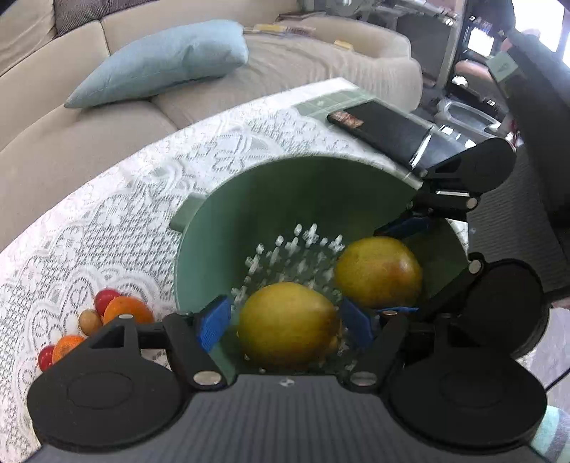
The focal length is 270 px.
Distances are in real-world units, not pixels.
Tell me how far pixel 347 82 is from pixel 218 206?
1.760ft

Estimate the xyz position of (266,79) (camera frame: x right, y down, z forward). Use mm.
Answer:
(-46, -369, 538)

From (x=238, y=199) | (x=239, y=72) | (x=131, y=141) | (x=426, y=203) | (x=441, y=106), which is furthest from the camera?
(x=441, y=106)

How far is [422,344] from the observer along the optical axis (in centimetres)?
8.5

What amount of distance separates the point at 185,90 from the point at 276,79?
211mm

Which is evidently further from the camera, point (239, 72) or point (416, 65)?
point (416, 65)

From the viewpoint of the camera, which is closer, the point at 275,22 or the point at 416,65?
the point at 416,65

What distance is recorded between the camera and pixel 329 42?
0.819 meters

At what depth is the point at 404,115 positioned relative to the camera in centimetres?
41.7

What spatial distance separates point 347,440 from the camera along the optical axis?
0.040m

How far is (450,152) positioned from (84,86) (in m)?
0.761

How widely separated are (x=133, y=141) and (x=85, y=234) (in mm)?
220

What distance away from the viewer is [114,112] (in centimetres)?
45.1

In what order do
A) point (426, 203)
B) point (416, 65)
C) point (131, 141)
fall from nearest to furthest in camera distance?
point (426, 203)
point (131, 141)
point (416, 65)

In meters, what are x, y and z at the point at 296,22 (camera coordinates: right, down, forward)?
(0.048, -0.975, 0.907)

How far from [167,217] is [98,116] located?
41.3cm

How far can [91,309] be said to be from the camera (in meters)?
0.188

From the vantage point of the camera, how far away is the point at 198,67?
461mm

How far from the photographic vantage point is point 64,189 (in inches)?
12.63

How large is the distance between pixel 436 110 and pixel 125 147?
5.066 feet

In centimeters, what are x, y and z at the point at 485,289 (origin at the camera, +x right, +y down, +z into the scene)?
(9.3, 2.4, 9.7)

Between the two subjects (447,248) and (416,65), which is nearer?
(447,248)

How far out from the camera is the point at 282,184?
21.7 cm
